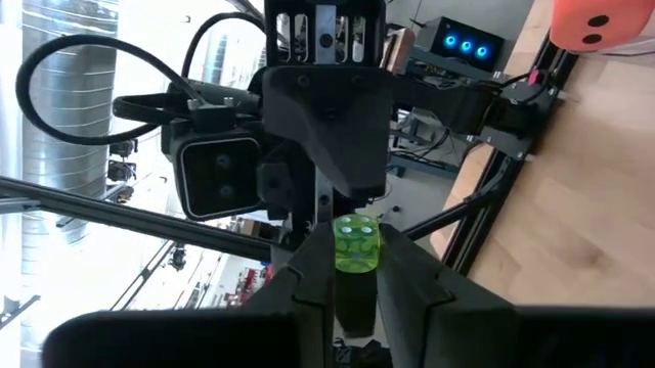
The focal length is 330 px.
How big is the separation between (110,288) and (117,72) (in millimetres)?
2154

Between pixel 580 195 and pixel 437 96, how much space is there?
0.241 m

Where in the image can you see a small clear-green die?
[356, 245]

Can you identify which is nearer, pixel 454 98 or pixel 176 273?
pixel 454 98

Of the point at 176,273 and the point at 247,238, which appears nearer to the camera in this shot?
the point at 247,238

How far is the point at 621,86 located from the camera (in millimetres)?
425

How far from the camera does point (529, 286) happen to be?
0.491 m

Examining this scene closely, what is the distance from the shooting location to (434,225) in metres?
0.610

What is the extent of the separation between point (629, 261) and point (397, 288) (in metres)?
0.434

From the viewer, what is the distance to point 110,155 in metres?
3.284

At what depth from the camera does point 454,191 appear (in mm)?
770

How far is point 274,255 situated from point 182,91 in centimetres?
10.5

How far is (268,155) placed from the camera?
17.2 cm

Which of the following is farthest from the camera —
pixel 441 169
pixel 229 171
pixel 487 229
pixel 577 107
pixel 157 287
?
pixel 157 287

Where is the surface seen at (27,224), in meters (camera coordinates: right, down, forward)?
(-2.283, 0.320, 2.516)

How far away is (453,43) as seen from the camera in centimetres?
222.1

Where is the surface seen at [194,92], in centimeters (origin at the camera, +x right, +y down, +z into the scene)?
(-7.1, -4.9, 17.8)

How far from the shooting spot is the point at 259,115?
185 millimetres
